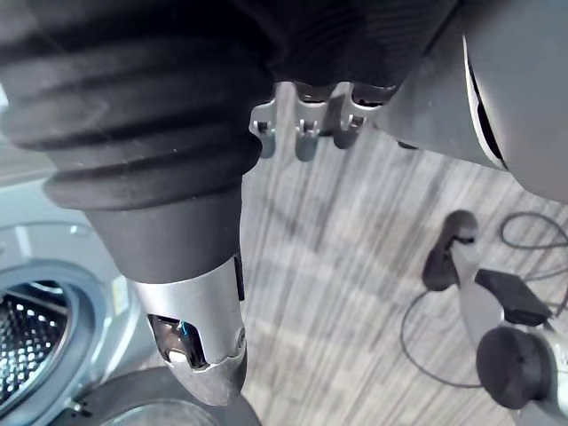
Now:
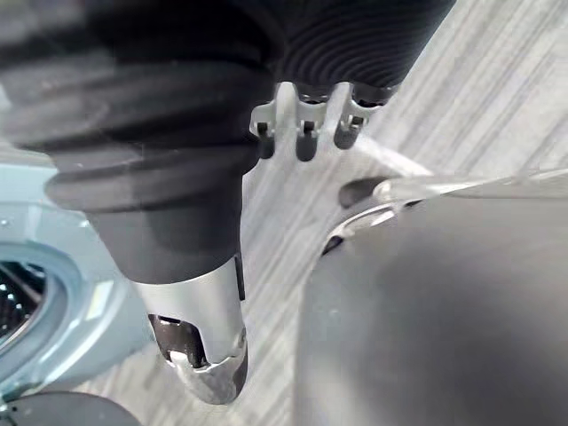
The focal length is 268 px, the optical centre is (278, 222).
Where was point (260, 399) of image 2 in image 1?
[294, 331]
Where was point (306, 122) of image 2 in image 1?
on the gripper
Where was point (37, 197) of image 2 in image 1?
[20, 222]
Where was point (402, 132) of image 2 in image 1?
hidden
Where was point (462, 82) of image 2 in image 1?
out of view
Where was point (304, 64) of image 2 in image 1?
on the gripper
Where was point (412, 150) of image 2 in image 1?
hidden
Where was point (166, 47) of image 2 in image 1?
on the gripper
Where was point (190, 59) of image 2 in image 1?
on the gripper
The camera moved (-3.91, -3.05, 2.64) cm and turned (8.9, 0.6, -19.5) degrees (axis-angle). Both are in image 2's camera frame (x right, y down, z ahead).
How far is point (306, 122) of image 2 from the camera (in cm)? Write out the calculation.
Match in image 1: it moves with the camera, so can't triangulate
Estimated depth ≈ 15.6 cm
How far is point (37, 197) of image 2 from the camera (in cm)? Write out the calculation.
Match in image 1: (20, 222)
Lens distortion: small
With the camera's turn undone = (20, 222) rotated by (-8.9, -0.6, 19.5) degrees = (26, 176)
Disparity in y = 176 − 197 = -21 px
Pixels from centre = 176 − 222 = -46 px
Depth = (focal length × move down − pixels from centre × move ahead) / disparity = (268 × (-3.05) − (-46) × 2.64) / (-21) = (-817.4 − (-121.44)) / (-21) = -695.96 / (-21) = 33.1 cm
